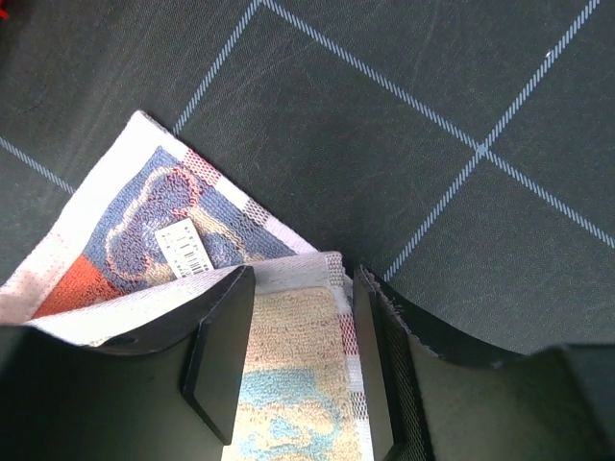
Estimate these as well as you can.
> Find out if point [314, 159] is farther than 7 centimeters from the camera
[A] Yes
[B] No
[A] Yes
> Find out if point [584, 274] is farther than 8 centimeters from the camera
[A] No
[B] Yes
[B] Yes
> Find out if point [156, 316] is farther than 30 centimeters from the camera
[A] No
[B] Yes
[A] No
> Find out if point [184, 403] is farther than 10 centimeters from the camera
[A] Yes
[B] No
[B] No
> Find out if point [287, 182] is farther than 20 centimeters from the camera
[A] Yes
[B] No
[B] No
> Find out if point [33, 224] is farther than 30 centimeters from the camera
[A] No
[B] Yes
[A] No
